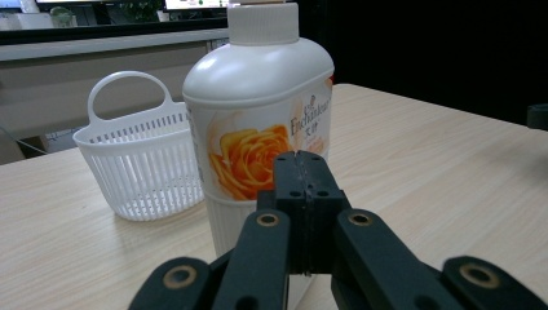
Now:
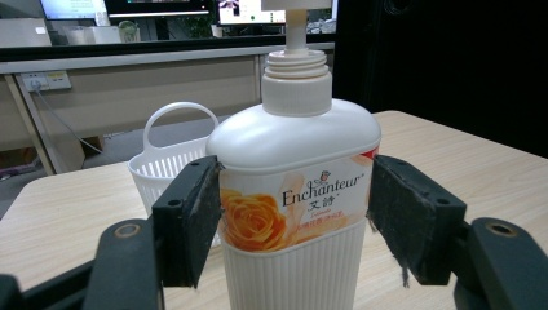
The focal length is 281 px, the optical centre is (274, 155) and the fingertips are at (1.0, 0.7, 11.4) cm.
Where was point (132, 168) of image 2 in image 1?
[78, 140]
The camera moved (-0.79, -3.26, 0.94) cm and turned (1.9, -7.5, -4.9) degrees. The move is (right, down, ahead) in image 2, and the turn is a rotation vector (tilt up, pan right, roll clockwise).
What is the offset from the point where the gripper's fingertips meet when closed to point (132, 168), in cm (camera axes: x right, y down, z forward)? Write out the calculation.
Match in image 1: (78, 140)
Lens distortion: small
With the camera's turn undone = (78, 140) rotated by (-1.9, 7.5, 4.9) degrees = (130, 136)
Shift in y = 136 - 168 = -32 px
Pixels from centre = 136 - 155 = -19 px
Depth = (focal length × move down - pixels from centre × move ahead) / shift = (281 × (-3.26) - (-19) × 0.94) / (-32) = (-916.06 - (-17.86)) / (-32) = -898.2 / (-32) = 28.1 cm
Right of the camera = (x - centre x) × depth / focal length = (132 - 274) × 28.1 / 281 = -14.2 cm
Down from the camera = (y - centre y) × depth / focal length = (168 - 155) × 28.1 / 281 = 1.3 cm
From the fingertips = (right, down, depth) - fingertips = (-14.2, 1.3, 28.1) - (1.0, 0.7, 11.4) = (-15.2, 0.6, 16.7) cm
Between the fingers? no
